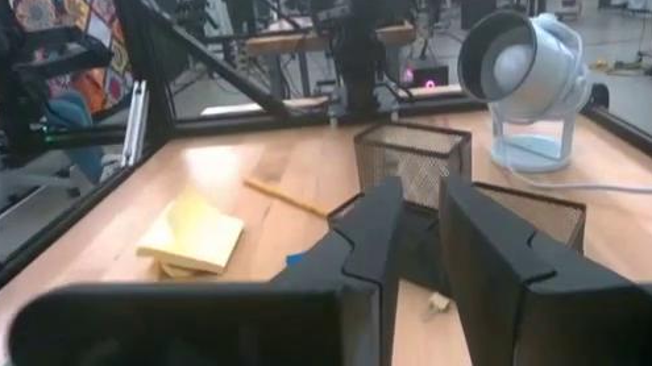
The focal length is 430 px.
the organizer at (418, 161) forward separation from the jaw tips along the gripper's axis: 26 cm
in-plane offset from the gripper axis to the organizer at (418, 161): 2 cm to the right, 11 cm down
